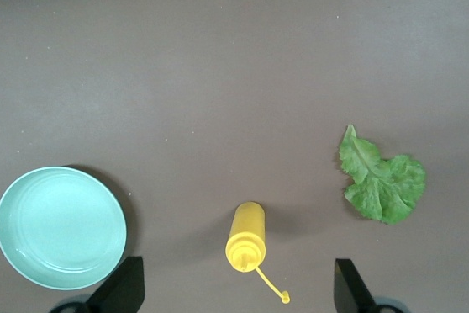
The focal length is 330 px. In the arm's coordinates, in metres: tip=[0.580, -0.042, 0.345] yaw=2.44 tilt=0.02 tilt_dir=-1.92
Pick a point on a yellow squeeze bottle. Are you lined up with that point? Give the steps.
Yellow squeeze bottle: pixel (245, 246)
Where the gripper would land: (255, 163)
Gap right in the image ≈ -0.010 m
Gap up in the image ≈ -0.074 m
Image right, in the arm's axes = (cos(yaw), sin(yaw)) = (cos(2.44), sin(2.44)) = (-0.764, 0.645)
Image up, in the arm's axes = (-sin(yaw), cos(yaw)) = (-0.645, -0.764)
Move = gap right × image right + gap up × image up = -0.010 × (-0.764, 0.645) + (-0.074) × (-0.645, -0.764) = (0.055, 0.050) m
New position = tip + move = (0.580, -0.042) + (0.055, 0.050) = (0.635, 0.008) m
Length of the move = √(0.055² + 0.050²) = 0.074 m
Lined up (within 0.02 m)? 0.074 ≥ 0.02, so no
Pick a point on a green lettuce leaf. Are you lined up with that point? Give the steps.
Green lettuce leaf: pixel (387, 188)
Where the gripper would land: (255, 163)
Gap right in the image ≈ 0.207 m
Gap up in the image ≈ -0.041 m
Image right, in the arm's axes = (cos(yaw), sin(yaw)) = (cos(2.44), sin(2.44)) = (-0.764, 0.645)
Image up, in the arm's axes = (-sin(yaw), cos(yaw)) = (-0.645, -0.764)
Move = gap right × image right + gap up × image up = 0.207 × (-0.764, 0.645) + (-0.041) × (-0.645, -0.764) = (-0.132, 0.165) m
New position = tip + move = (0.580, -0.042) + (-0.132, 0.165) = (0.448, 0.123) m
Length of the move = √((-0.132)² + 0.165²) = 0.211 m
Lined up (within 0.02 m)? 0.211 ≥ 0.02, so no
